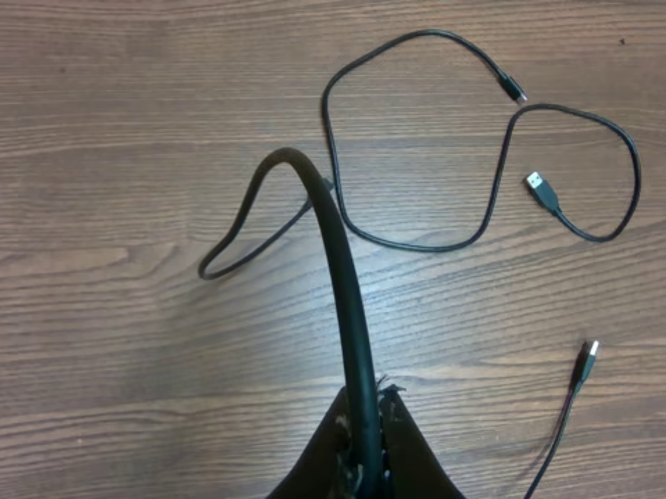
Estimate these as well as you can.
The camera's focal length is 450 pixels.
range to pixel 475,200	16.6 in
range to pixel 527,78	17.8 in
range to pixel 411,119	16.9 in
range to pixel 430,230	16.2 in
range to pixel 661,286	16.6 in
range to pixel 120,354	14.5 in
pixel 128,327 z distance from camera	14.6 in
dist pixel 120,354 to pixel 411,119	12.8 in
